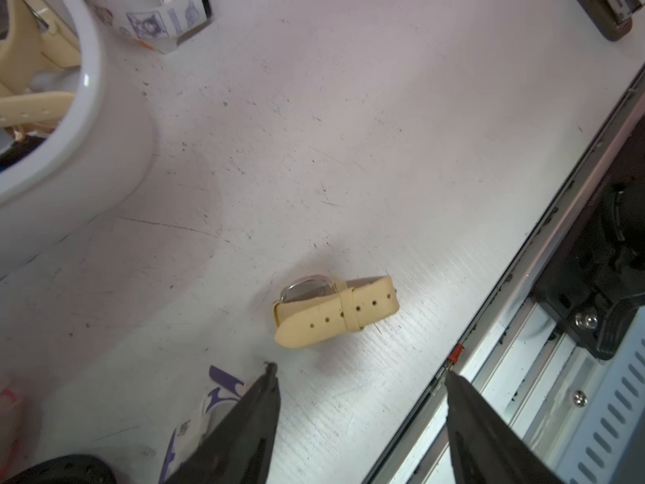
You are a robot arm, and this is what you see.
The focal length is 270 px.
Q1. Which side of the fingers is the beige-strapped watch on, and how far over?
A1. 0.015 metres to the left

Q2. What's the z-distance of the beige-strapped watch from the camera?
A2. 0.115 metres

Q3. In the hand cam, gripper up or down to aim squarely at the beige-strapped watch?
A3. up

